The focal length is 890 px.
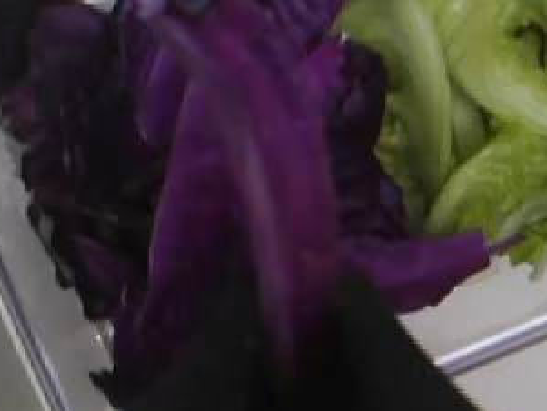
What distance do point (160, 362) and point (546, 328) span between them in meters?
0.119

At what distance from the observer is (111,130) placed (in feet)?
0.702

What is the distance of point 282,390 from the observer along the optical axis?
0.356ft

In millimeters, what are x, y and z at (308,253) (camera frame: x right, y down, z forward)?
(4, 6, 111)

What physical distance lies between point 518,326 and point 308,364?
0.574 feet

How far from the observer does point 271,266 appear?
0.363 ft

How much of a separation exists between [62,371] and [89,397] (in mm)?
11

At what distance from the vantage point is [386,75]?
221mm

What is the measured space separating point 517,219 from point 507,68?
0.130ft

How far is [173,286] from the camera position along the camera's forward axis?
0.724 ft

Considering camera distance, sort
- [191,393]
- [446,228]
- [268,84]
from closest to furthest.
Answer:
[191,393]
[268,84]
[446,228]

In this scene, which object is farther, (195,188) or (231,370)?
(195,188)

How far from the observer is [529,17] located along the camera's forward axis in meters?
0.205

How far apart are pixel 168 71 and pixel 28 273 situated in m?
0.076

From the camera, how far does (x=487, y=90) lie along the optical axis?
0.219 metres

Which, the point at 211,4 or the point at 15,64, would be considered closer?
the point at 211,4

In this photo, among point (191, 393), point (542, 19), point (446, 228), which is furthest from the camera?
point (446, 228)

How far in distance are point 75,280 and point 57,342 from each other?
0.033m

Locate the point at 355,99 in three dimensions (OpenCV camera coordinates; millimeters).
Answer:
(20, -26, 217)

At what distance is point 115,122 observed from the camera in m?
0.213

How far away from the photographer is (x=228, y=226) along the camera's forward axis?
0.215 metres

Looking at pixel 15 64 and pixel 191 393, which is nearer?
pixel 191 393

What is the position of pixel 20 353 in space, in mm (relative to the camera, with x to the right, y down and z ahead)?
(-70, 41, 253)
